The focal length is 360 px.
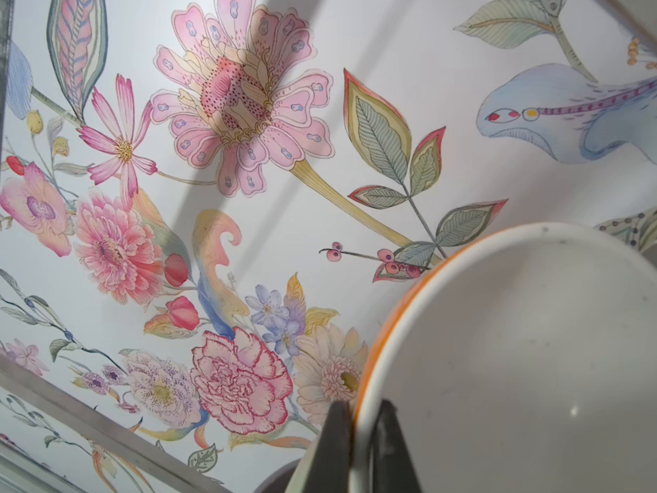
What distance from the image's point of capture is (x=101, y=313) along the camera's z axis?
0.444m

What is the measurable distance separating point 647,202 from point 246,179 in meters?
0.299

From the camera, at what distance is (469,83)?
22.2 cm

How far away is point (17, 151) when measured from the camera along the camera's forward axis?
0.363 meters

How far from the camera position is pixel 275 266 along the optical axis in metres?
0.341

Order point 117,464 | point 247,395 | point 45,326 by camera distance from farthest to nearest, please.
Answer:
1. point 117,464
2. point 45,326
3. point 247,395

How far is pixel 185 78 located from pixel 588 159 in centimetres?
30.1

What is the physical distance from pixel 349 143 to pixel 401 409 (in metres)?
0.200

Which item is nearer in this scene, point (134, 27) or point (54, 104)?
point (134, 27)

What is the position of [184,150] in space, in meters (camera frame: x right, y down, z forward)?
(-0.122, -0.078, 0.310)

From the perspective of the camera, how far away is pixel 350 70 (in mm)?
241

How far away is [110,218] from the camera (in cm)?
37.0

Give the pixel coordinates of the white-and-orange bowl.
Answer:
(549, 382)

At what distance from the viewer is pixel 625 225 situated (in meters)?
0.229

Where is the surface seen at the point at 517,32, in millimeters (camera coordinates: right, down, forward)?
(118, -125, 201)

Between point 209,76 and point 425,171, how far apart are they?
0.587 ft

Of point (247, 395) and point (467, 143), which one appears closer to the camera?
point (467, 143)

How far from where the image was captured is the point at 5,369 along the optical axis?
0.938 feet
